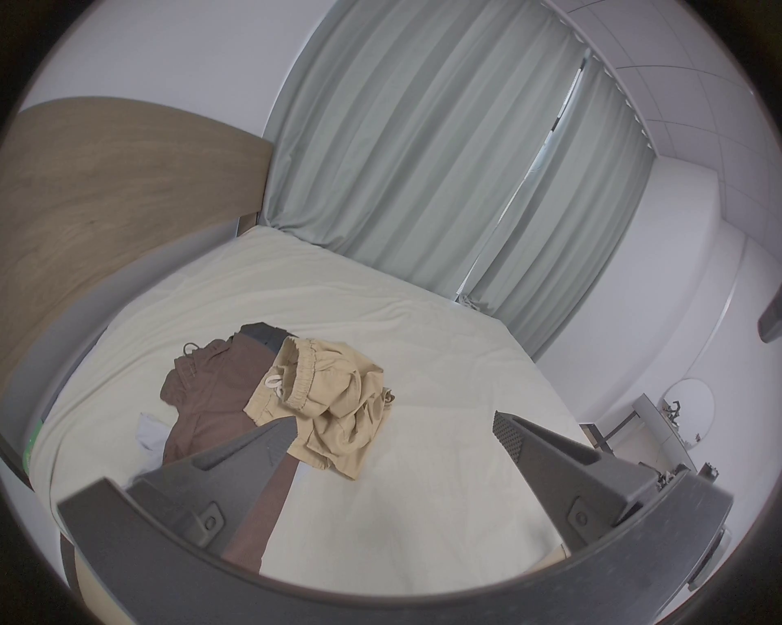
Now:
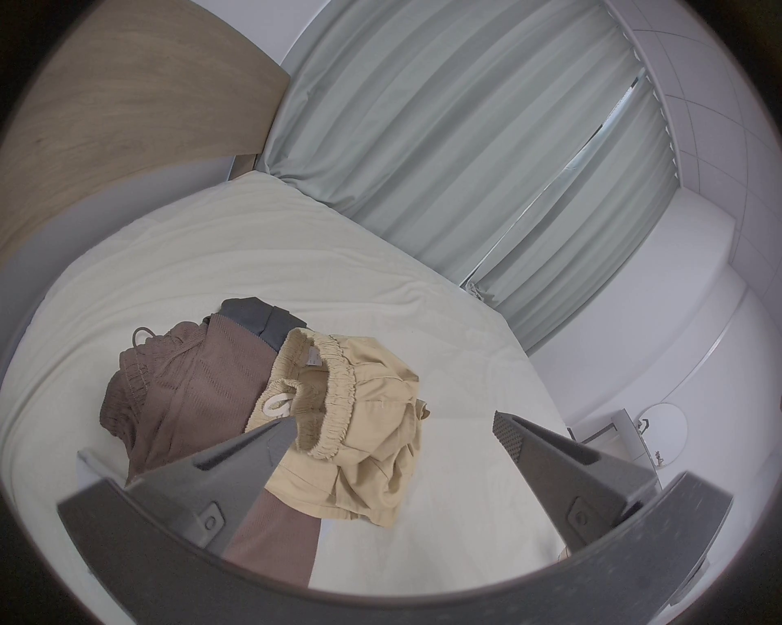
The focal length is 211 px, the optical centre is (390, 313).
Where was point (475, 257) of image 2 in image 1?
[462, 271]
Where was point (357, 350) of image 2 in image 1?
[322, 345]
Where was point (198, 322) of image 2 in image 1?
[225, 339]
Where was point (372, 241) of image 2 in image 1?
[362, 272]
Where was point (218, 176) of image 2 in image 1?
[229, 234]
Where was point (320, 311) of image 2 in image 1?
[312, 330]
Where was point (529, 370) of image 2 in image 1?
[529, 369]
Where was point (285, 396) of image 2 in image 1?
[279, 376]
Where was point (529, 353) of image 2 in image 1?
[537, 354]
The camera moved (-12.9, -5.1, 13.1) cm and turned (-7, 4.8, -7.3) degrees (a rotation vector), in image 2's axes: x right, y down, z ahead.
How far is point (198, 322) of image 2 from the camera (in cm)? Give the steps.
In image 1: (225, 339)
Lens distortion: too large to triangulate
Depth by eye: about 25.1 cm
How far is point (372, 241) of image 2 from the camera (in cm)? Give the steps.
In image 1: (362, 272)
Lens distortion: small
Without the rotation = (362, 272) rotated by (7, -4.8, 7.3) degrees = (350, 239)
Disparity in x = 350 - 372 = -22 px
Pixels from centre = 350 - 390 = -40 px
Depth = (focal length * move right - pixels from centre * move ahead) / disparity = (211 * (-12.9) - (-40) * 13.1) / (-22) = (-2721.9 - (-524)) / (-22) = -2197.9 / (-22) = 99.9 cm
